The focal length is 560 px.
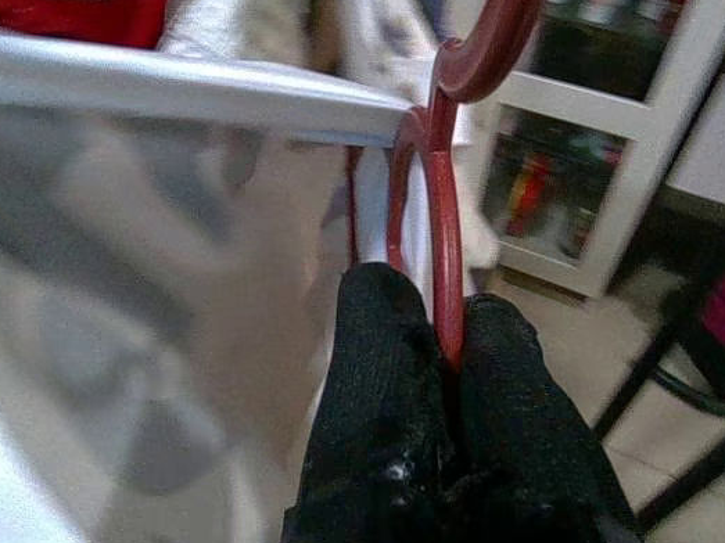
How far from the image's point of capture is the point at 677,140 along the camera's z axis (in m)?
0.885

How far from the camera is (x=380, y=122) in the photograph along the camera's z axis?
14.6cm

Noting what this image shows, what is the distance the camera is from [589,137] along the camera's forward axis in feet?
3.136

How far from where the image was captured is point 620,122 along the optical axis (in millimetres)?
887

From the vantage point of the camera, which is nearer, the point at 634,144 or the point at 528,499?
the point at 528,499

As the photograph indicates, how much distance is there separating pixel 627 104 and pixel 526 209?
30.9 cm

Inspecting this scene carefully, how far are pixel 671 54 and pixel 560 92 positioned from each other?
0.550 ft

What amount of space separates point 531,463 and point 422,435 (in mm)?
12

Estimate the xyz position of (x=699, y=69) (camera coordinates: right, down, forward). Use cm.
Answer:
(50.9, -30.5, 81.4)

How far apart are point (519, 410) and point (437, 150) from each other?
0.048m

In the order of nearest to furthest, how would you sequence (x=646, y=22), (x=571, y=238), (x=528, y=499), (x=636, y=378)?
(x=528, y=499), (x=636, y=378), (x=646, y=22), (x=571, y=238)

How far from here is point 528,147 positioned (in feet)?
3.393

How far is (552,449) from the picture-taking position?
2.40 inches

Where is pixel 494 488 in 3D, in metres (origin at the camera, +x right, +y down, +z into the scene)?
(0.014, 0.023, 0.059)

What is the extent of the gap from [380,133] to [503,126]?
3.034ft

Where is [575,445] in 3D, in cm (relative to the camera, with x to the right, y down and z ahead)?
(2.4, 2.0, 6.2)

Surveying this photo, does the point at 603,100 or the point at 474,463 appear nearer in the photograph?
the point at 474,463

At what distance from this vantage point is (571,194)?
3.467 feet

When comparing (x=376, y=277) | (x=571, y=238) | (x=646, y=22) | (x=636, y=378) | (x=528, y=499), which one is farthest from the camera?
(x=571, y=238)

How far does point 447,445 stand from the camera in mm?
66

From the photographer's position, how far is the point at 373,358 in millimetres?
69

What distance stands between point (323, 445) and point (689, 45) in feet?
3.151

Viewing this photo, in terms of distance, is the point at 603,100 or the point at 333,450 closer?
the point at 333,450
